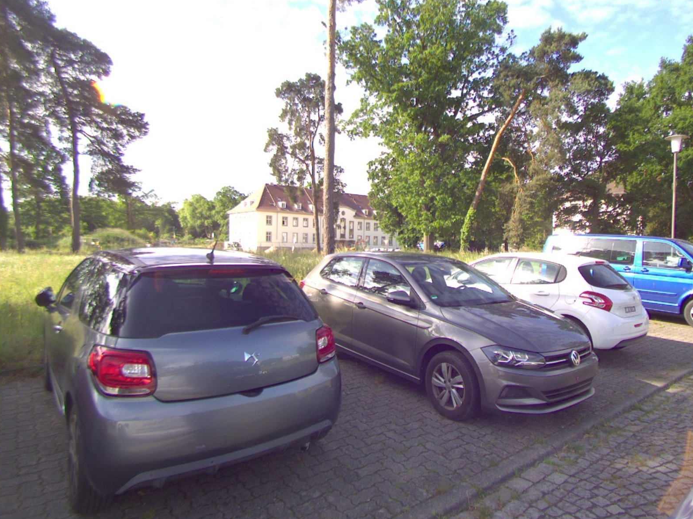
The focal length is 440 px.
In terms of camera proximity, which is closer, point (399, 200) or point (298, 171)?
point (399, 200)

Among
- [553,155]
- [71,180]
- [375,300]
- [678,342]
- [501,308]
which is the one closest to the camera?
[501,308]

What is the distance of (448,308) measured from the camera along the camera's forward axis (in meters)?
4.20

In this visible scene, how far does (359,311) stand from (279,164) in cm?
5027

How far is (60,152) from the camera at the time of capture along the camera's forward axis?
36.6m

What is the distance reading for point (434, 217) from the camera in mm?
42080

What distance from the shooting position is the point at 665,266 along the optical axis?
9.42 meters

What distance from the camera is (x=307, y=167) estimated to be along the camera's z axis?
171ft

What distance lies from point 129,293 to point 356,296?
2.95 m

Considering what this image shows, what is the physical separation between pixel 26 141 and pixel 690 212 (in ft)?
219

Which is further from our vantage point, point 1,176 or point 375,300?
point 1,176

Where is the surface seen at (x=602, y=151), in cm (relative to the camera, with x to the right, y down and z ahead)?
(2747, -1118, 4535)

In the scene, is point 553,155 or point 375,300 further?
point 553,155

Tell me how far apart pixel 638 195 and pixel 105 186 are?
51722 millimetres

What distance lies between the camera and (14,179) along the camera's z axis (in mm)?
45084

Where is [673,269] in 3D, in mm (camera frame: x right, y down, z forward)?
(7243, 222, 9281)

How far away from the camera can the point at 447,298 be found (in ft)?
14.3

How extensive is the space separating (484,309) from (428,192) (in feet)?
126

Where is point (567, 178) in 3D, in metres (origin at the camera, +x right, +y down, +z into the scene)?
(22.73, -7.96, 43.68)

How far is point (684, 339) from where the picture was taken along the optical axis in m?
7.58

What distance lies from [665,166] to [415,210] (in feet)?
108

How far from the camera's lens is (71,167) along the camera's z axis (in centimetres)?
3939

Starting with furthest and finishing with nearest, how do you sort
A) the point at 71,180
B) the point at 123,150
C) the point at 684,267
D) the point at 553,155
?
the point at 123,150
the point at 71,180
the point at 553,155
the point at 684,267
